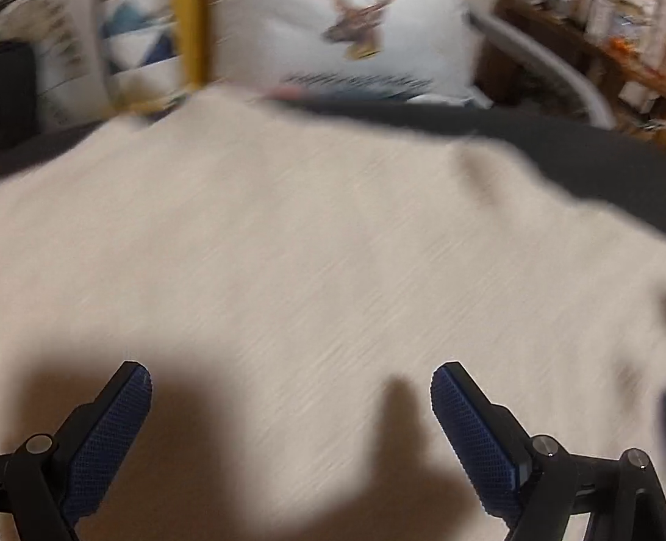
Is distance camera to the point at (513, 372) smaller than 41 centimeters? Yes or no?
yes
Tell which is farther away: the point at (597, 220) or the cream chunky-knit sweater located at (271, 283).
the point at (597, 220)
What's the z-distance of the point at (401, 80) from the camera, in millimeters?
approx. 621 millimeters
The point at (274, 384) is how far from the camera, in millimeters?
approx. 163 millimeters
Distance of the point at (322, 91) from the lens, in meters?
approx. 0.599 meters
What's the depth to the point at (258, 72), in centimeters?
approx. 55.8 centimeters
